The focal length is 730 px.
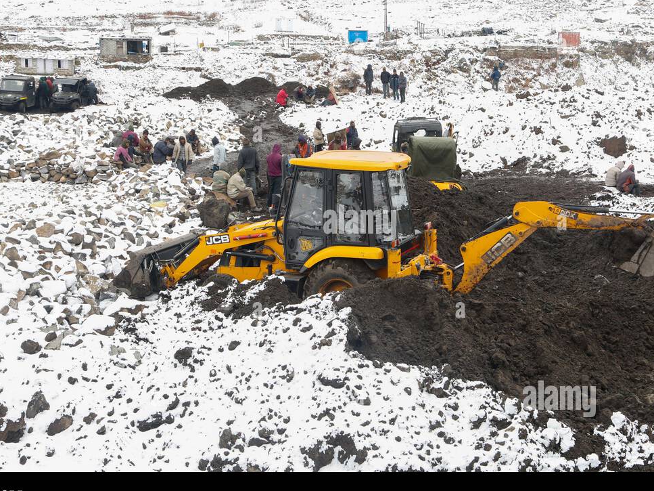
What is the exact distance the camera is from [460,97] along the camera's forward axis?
27.7m

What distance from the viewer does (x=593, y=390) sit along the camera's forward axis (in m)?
7.05

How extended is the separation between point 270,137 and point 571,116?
33.0 ft

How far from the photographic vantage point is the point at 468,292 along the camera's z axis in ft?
30.7

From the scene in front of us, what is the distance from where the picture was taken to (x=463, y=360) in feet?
23.8

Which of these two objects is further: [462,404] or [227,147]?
[227,147]

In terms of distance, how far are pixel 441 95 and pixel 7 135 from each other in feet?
54.5

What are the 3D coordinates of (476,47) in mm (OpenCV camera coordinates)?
(7302, -9642, 35429)

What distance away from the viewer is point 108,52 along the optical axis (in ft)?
117

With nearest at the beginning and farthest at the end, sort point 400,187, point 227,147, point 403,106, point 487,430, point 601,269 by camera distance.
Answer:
point 487,430, point 400,187, point 601,269, point 227,147, point 403,106

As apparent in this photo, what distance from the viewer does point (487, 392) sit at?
22.3 feet

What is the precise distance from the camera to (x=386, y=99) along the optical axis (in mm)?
29922

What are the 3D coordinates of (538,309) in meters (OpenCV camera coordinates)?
(2.63, 0.79, 8.94)

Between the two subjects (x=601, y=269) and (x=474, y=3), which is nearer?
(x=601, y=269)

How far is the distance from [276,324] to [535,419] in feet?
10.1

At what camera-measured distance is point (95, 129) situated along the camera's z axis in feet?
72.6

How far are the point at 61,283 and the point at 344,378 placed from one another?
17.1 feet

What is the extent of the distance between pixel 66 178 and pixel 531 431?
15.8m

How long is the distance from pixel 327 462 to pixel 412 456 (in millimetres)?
724

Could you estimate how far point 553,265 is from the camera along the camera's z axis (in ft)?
40.0

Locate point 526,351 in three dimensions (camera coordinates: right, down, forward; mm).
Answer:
(2138, 1130, 7710)

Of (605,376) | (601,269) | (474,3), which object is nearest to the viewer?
(605,376)
